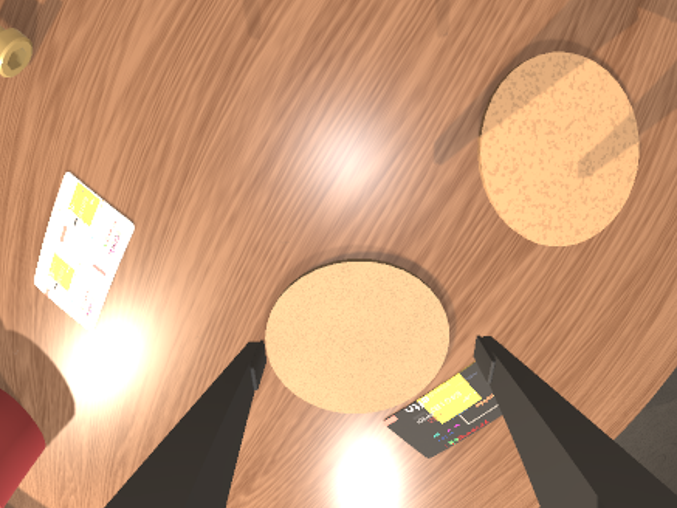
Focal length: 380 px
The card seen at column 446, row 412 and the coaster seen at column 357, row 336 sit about 8.3 centimetres from each other.
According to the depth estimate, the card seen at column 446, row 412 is 21.4 centimetres from the camera.
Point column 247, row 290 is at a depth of 18.7 centimetres.
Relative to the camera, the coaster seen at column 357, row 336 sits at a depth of 19.1 centimetres.
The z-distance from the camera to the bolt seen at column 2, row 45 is 11.9 centimetres.
